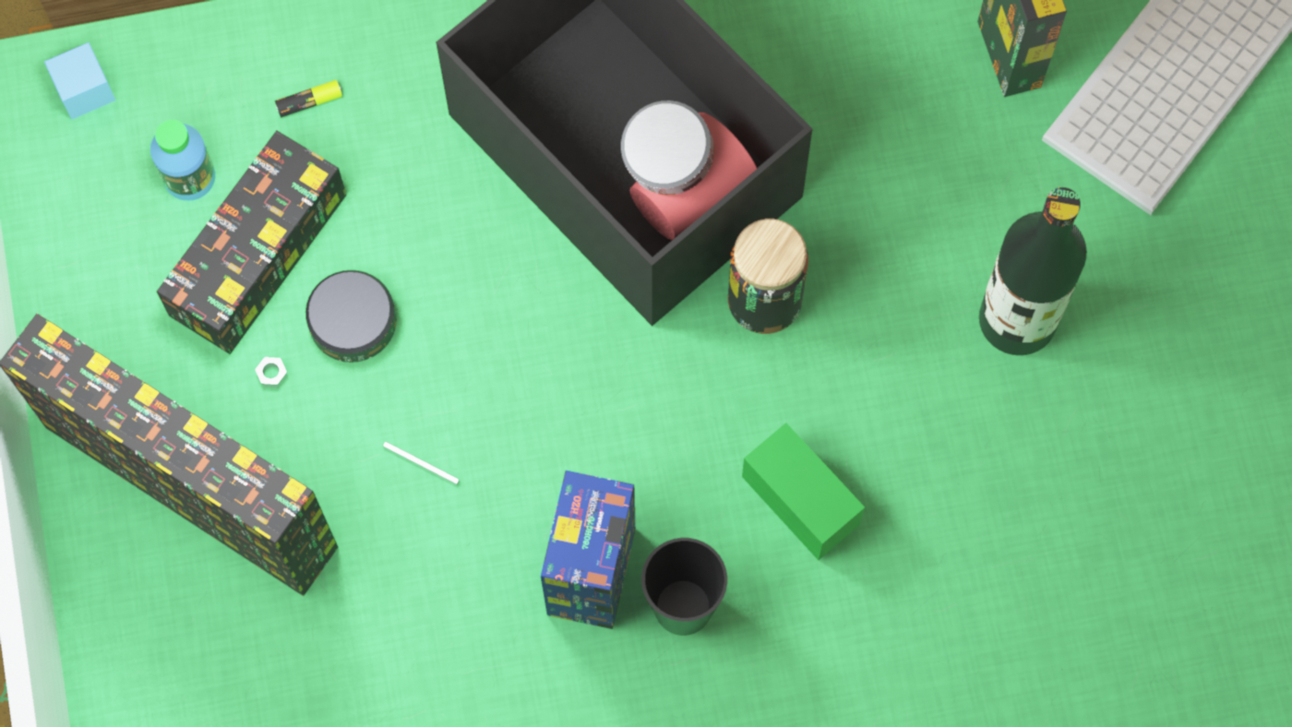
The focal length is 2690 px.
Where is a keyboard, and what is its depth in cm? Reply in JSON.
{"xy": [1166, 91], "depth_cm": 265.3}
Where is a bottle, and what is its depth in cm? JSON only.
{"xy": [1034, 276], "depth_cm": 239.8}
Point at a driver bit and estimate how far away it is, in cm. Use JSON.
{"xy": [421, 463], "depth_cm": 254.6}
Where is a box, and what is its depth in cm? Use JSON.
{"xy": [1021, 40], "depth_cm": 254.4}
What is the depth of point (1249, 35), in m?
2.671
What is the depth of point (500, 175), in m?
2.645
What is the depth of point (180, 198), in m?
2.634
